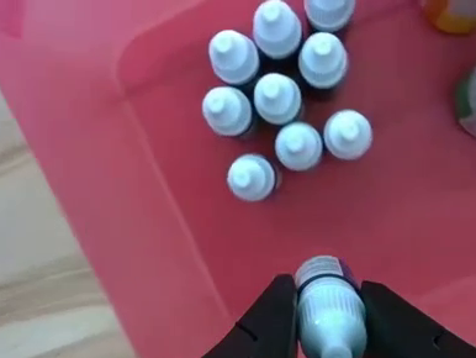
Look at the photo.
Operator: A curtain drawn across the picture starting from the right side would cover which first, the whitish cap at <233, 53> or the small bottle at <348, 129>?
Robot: The small bottle.
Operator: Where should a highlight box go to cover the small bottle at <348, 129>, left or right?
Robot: Right.
